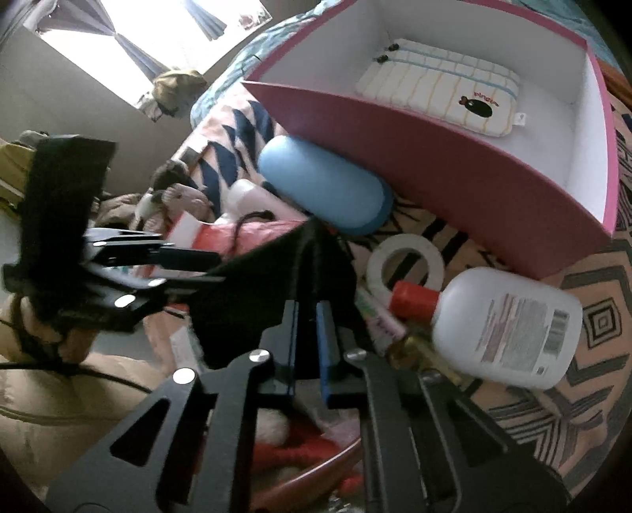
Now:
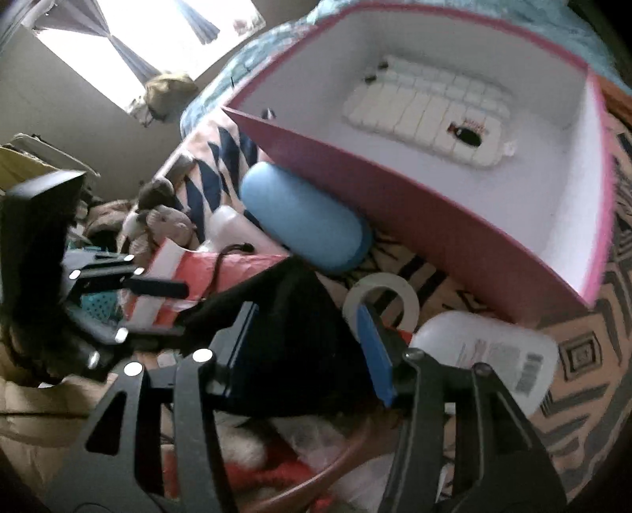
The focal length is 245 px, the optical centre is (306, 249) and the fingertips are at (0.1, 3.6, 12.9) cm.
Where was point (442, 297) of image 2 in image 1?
[465, 258]
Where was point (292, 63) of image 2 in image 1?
[306, 42]
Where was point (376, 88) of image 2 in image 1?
[388, 66]
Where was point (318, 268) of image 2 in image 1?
[340, 232]
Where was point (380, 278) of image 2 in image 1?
[403, 240]
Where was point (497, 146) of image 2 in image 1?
[508, 117]
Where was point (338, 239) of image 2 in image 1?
[359, 200]
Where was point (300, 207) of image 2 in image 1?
[320, 172]
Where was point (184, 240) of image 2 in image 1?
[201, 215]
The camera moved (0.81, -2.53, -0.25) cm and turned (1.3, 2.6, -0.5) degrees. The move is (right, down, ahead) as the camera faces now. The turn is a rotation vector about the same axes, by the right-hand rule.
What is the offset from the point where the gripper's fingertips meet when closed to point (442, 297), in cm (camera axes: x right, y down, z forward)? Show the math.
Same point in image 1: (465, 258)
Lens distortion: too large to triangulate
Estimated depth ≈ 16.3 cm
Right of the camera ≈ 10.3 cm
Down from the camera ≈ 3.6 cm
Offset = (right, down, depth) - fingertips = (10.3, 3.6, 16.3) - (0.1, 3.6, 12.9) = (10.2, 0.0, 3.4) cm
Between the fingers? no
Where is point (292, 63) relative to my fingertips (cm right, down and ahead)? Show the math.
Same point in image 1: (306, 42)
Lens distortion: too large to triangulate
Estimated depth ≈ 19.8 cm
Right of the camera ≈ -1.5 cm
Down from the camera ≈ -19.2 cm
Offset = (right, down, depth) - fingertips = (-1.5, -19.2, 19.8) - (0.1, 3.6, 12.9) = (-1.6, -22.8, 6.9) cm
Between the fingers? no
